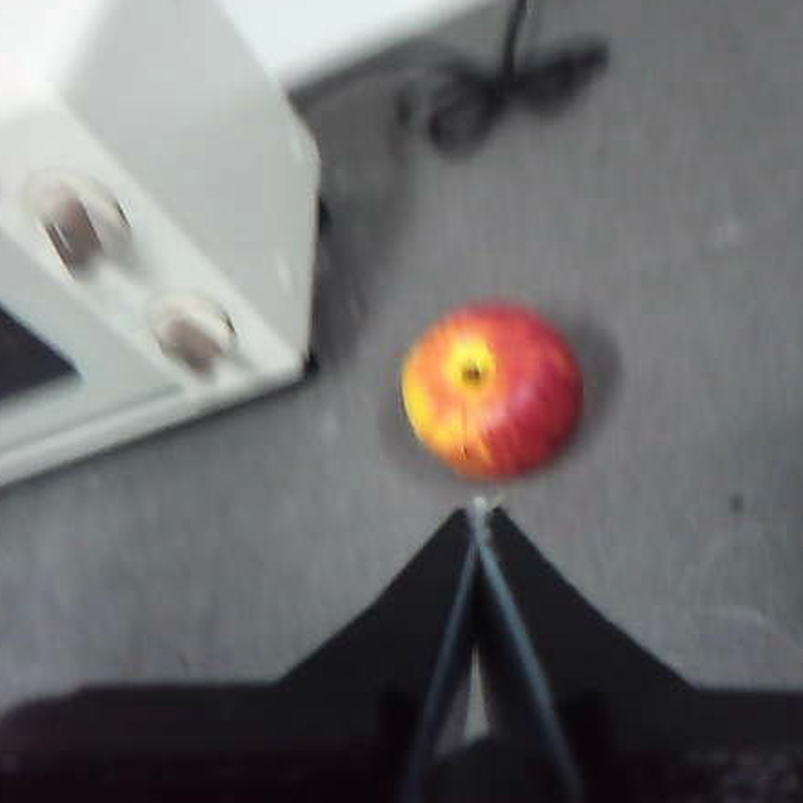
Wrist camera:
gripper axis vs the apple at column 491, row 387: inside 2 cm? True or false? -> false
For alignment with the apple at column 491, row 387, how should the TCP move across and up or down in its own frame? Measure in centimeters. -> 0.5 cm right, 5.2 cm down
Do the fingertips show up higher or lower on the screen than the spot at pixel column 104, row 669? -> higher
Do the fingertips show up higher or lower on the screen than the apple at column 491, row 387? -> lower
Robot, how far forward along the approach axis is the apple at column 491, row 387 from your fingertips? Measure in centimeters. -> approximately 18.7 cm
